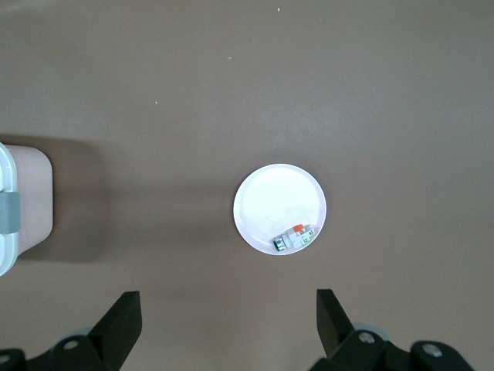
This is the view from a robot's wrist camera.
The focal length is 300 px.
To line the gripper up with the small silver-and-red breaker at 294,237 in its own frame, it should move 0.103 m to the right and 0.087 m down.
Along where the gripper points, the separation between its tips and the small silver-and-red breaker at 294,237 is 0.408 m.
